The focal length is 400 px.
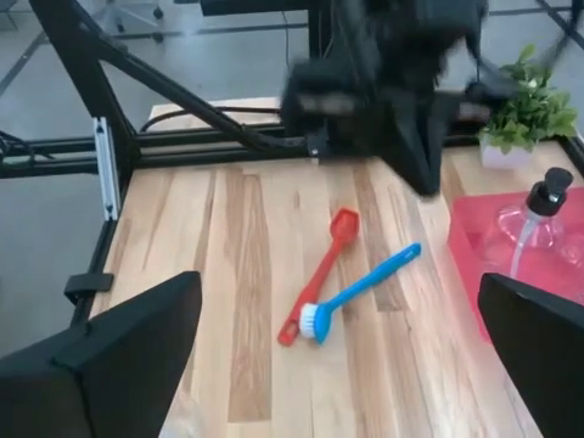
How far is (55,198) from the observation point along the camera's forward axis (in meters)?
1.949

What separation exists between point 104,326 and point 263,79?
2452 millimetres

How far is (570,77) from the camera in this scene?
2323mm

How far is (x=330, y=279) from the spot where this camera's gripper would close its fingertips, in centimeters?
43.2

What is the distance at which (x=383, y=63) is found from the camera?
0.945ft

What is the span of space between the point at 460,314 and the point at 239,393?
28.6 centimetres

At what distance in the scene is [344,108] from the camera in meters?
0.297

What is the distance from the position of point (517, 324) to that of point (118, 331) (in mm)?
85

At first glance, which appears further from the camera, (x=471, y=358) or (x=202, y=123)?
(x=202, y=123)

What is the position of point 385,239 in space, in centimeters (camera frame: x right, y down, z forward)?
(13.7, 2.9, 57.2)

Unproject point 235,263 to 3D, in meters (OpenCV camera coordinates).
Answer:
(-0.080, 0.063, 0.562)

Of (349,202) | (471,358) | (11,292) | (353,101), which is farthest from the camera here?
(11,292)

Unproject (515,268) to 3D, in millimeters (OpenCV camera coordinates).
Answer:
(289, 64, 497)

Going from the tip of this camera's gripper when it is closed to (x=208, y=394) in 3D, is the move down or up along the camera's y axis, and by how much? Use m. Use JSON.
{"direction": "down", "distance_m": 0.182}

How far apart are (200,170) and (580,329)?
0.665 metres

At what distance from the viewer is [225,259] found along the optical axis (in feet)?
1.862

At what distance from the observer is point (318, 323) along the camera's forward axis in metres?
0.461

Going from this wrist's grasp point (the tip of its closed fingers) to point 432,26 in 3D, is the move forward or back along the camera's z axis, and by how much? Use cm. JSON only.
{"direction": "forward", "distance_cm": 14.8}

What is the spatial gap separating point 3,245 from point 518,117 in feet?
6.718

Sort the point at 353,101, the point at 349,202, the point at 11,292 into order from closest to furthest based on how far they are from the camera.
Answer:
the point at 353,101 → the point at 349,202 → the point at 11,292

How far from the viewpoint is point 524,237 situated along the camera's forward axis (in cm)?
46.3

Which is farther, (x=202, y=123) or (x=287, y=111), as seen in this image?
(x=202, y=123)

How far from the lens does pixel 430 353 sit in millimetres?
459

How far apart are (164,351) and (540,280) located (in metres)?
0.540

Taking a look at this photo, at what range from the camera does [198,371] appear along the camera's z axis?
466 millimetres

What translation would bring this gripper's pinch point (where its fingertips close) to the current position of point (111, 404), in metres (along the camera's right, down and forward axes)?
(-0.044, 0.013, -0.042)

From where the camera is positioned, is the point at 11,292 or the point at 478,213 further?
the point at 11,292
